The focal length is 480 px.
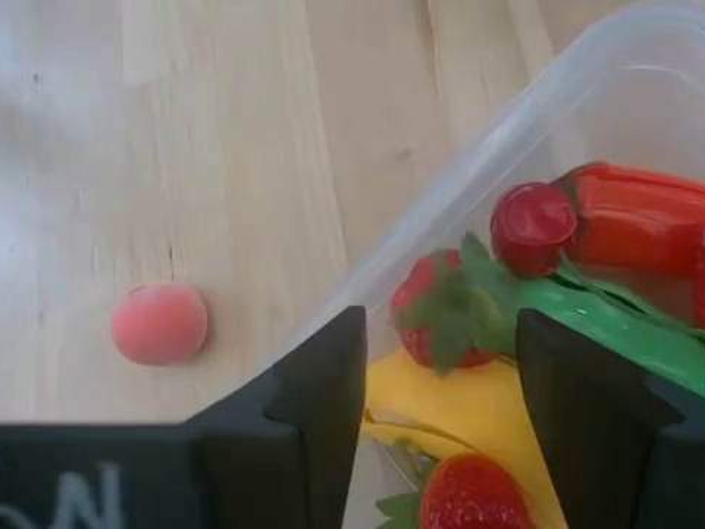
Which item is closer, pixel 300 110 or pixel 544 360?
pixel 544 360

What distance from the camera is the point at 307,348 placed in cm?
8.3

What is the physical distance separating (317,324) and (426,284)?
63 mm

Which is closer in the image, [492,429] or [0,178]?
[492,429]

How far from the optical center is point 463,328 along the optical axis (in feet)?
0.396

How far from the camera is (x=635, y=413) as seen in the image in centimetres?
6.0

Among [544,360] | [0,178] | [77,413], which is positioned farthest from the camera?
[0,178]

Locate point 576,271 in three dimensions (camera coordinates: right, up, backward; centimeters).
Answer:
(6.4, -0.2, -12.9)

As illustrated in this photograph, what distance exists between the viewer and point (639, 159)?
0.158 meters

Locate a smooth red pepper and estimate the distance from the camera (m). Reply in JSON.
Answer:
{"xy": [660, 213], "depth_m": 0.124}

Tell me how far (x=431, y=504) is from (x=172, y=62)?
21.6cm

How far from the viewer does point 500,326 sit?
4.78 inches

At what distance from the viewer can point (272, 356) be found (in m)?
0.179

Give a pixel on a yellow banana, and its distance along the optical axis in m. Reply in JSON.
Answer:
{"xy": [461, 412], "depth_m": 0.126}

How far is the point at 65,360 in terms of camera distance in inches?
8.11

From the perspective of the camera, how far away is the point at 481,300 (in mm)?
121

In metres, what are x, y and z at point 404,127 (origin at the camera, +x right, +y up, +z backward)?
(0.021, 0.055, -0.187)

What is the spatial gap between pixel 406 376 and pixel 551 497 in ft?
0.156

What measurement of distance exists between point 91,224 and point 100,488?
21.0 centimetres

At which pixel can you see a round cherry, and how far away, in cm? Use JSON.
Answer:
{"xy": [533, 228], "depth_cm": 12.5}
